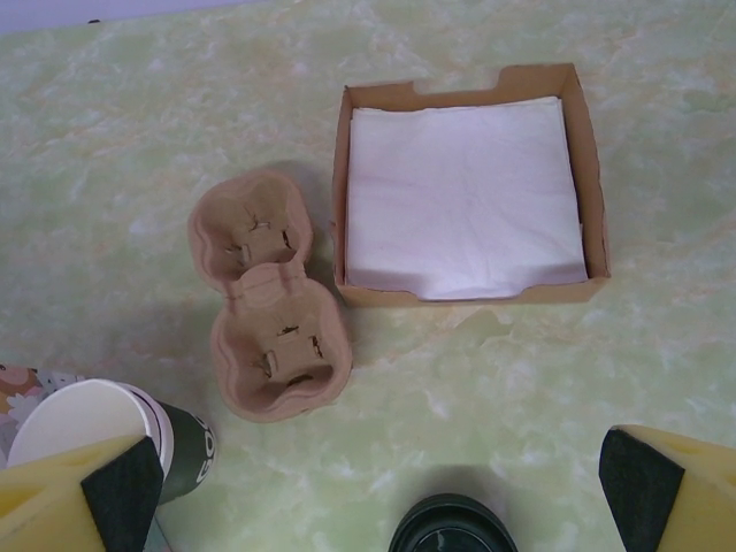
To line up the gripper with the pulp cup carrier, which way, right or left, should the gripper be moved in the camera's view? Left.
In the camera's view, shifting the gripper which way, left or right, would widen the sideways gap to the pulp cup carrier? Right.
Which side of the image has the lidless cup in it, left or right? Left.
If the gripper shifted slightly left, as seen from its camera, would its distance to the lidless cup become smaller or larger? Smaller.
